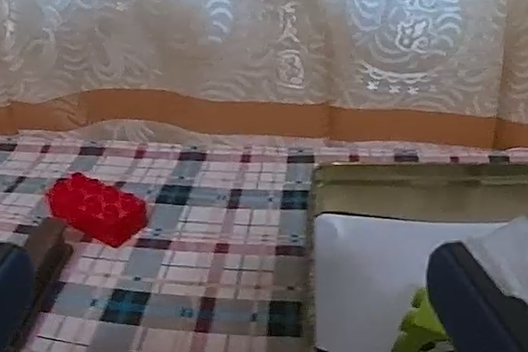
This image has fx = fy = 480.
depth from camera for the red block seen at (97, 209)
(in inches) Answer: roughly 11.0 in
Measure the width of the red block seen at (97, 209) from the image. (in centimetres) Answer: roughly 3.5 cm
